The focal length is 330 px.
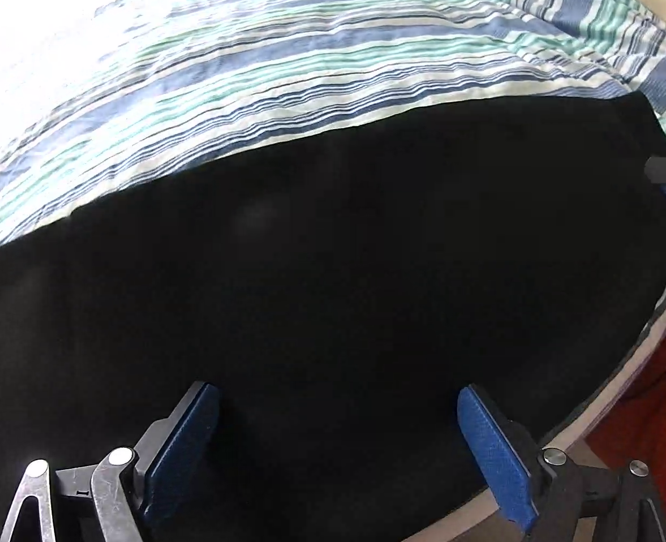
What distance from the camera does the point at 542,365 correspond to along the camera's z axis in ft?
0.358

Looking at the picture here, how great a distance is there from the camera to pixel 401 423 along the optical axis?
10.4 centimetres

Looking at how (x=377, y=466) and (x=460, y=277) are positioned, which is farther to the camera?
(x=460, y=277)

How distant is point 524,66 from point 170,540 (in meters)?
0.408

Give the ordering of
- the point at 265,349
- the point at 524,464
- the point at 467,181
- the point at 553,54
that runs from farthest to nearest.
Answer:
the point at 553,54, the point at 467,181, the point at 265,349, the point at 524,464

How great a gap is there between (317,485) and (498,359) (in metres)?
0.081

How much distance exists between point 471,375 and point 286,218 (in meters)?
0.098

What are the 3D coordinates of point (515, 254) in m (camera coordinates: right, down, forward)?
(0.081, -0.009, 0.132)

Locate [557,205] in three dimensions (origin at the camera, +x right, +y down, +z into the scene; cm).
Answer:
(11.9, -3.8, 14.5)

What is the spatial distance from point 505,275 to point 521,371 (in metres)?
0.041

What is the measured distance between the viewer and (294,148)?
0.529 feet

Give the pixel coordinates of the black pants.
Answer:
[320,287]

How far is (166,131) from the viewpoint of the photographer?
19.1cm

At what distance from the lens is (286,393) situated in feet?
0.358

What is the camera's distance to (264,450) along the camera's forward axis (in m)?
0.100

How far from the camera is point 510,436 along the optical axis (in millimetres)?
74

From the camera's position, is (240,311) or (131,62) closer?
(240,311)

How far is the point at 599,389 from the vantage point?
101 millimetres
